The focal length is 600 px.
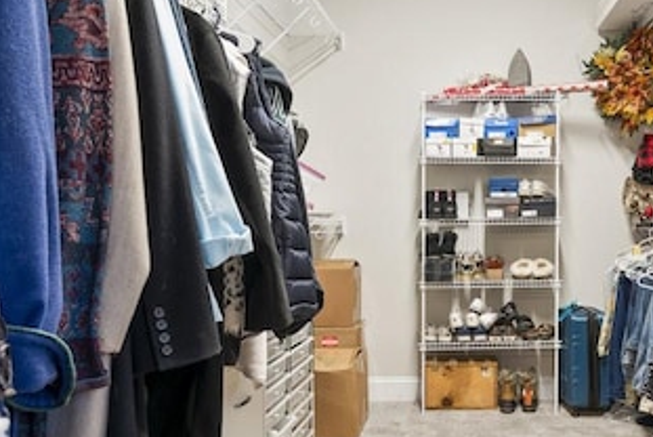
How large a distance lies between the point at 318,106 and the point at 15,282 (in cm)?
301

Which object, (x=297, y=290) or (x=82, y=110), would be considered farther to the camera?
(x=297, y=290)

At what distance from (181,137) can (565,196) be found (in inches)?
108

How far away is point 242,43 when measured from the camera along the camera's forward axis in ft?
6.21

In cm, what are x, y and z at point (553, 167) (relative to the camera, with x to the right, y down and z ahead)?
(129, -30, 325)

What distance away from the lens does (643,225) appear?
313 cm

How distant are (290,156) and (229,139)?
0.45 metres

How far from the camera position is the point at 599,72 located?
316cm

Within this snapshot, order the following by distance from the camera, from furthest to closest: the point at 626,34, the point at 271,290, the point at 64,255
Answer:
the point at 626,34, the point at 271,290, the point at 64,255

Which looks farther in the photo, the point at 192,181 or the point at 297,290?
the point at 297,290

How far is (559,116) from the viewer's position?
10.7 ft

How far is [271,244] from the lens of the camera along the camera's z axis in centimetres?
132

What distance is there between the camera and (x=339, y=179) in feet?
11.9

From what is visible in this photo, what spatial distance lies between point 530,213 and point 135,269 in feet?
8.30

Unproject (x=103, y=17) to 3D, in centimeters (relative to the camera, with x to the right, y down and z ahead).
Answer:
(-31, -30, 100)

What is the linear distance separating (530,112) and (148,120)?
2660 mm

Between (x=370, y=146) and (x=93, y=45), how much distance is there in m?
2.66

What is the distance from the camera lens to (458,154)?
316cm

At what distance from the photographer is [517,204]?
3140 mm

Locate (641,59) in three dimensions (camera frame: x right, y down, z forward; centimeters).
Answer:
(171, -87, 302)

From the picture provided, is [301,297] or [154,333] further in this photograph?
[301,297]

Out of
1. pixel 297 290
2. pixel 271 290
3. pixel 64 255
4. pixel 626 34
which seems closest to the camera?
pixel 64 255

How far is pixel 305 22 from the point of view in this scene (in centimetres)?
324
